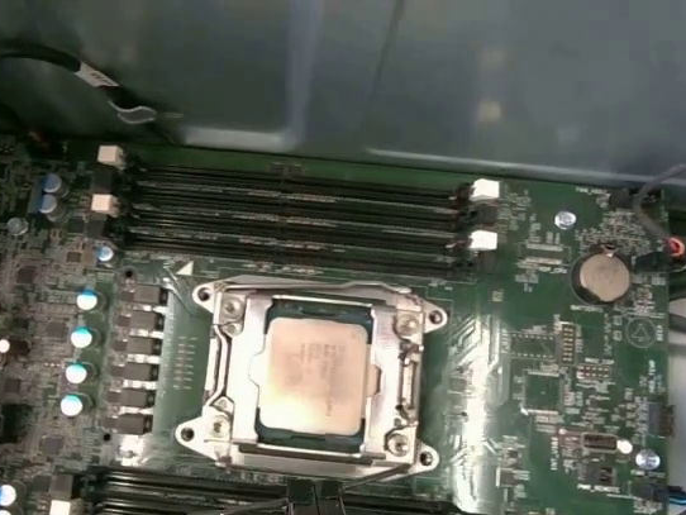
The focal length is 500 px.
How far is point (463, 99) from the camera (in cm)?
16.3
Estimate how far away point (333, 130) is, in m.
0.192
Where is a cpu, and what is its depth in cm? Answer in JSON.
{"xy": [308, 370], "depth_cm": 19.3}
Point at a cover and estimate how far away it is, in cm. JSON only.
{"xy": [396, 370], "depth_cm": 19.4}
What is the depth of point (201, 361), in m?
0.201
